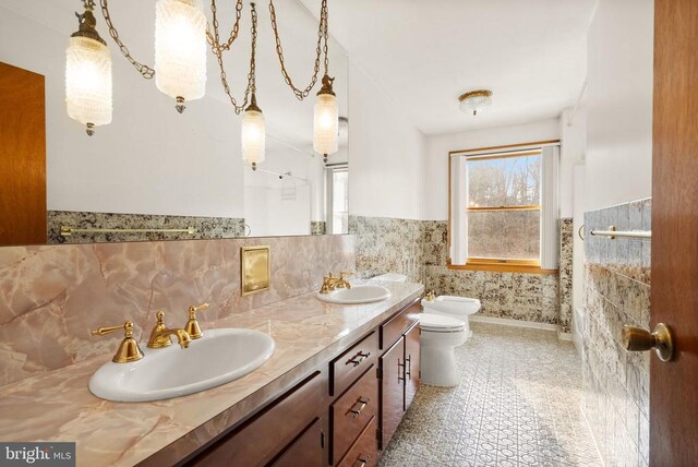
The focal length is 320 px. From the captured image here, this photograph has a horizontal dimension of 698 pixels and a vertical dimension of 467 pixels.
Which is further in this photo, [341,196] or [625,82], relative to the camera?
[341,196]

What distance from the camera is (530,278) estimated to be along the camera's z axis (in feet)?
12.7

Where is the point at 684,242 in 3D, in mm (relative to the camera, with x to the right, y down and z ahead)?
(586, 16, 555)

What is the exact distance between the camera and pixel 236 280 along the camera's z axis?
4.62 ft

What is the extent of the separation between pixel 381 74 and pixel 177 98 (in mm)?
2140

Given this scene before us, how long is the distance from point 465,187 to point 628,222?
10.0ft

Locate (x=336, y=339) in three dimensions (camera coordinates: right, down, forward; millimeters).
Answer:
(-44, 369, 1102)

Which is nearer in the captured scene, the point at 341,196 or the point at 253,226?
the point at 253,226

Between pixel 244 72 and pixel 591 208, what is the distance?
2.07 m

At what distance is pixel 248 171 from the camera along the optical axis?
1.51 metres

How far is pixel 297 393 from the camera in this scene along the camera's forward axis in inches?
35.9

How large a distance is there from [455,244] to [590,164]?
235cm

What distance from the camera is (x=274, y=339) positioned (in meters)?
1.08

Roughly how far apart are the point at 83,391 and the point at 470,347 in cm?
327

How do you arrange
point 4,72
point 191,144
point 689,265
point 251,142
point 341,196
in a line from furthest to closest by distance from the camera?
point 341,196, point 251,142, point 191,144, point 4,72, point 689,265

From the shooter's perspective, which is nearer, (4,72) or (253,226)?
(4,72)

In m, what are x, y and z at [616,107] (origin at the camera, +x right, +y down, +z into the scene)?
(1.22, -0.57, 1.45)

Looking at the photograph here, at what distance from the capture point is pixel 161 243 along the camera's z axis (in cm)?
111

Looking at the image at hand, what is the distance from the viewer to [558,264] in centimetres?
373

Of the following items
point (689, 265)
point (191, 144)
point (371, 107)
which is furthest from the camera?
point (371, 107)

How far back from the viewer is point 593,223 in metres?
1.80

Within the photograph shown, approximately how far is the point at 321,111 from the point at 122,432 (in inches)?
64.2

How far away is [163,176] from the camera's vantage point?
1143 millimetres
